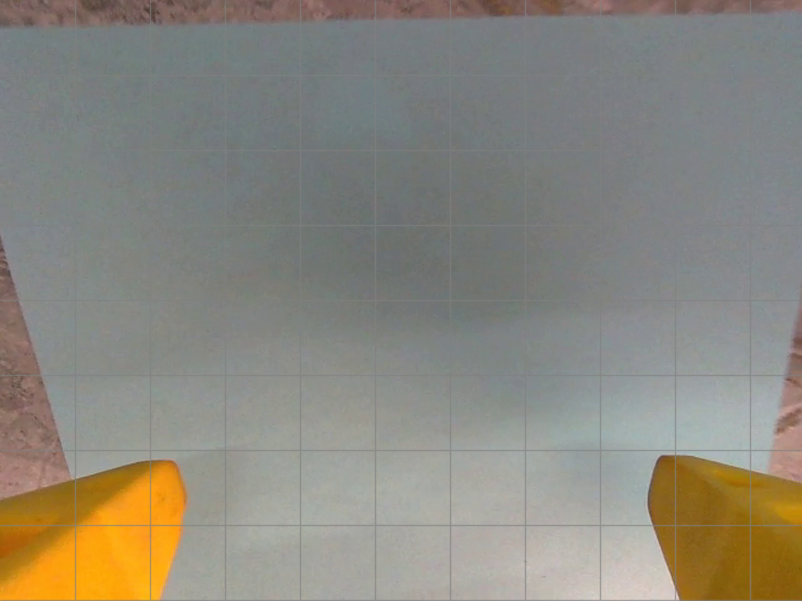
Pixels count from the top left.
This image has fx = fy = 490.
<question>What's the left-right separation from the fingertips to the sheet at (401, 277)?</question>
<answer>Left: 0.3 cm.</answer>
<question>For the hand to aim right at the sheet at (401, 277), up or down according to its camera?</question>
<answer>Up.</answer>
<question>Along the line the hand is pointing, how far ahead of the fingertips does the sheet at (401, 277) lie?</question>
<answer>4.1 cm.</answer>
